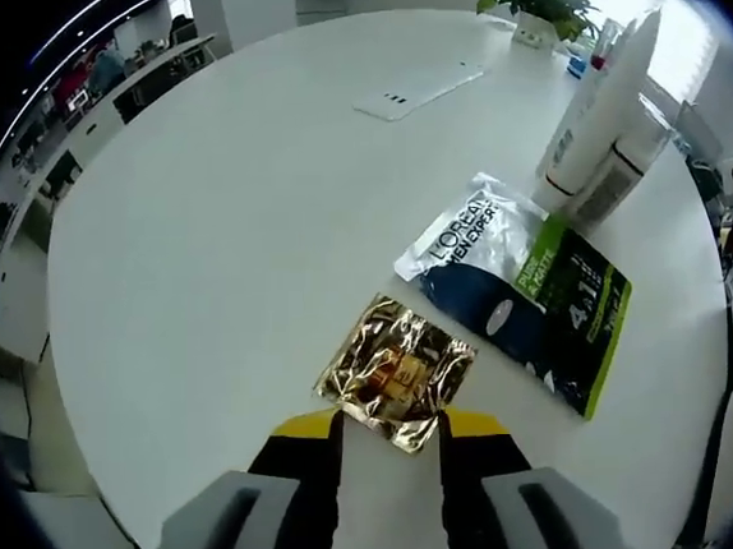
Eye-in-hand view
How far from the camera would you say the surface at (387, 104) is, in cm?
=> about 24.3cm
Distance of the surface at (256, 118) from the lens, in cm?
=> about 24.8cm
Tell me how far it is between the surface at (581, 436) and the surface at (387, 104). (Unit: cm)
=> about 33.1cm
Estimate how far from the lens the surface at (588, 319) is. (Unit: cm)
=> about 12.8cm
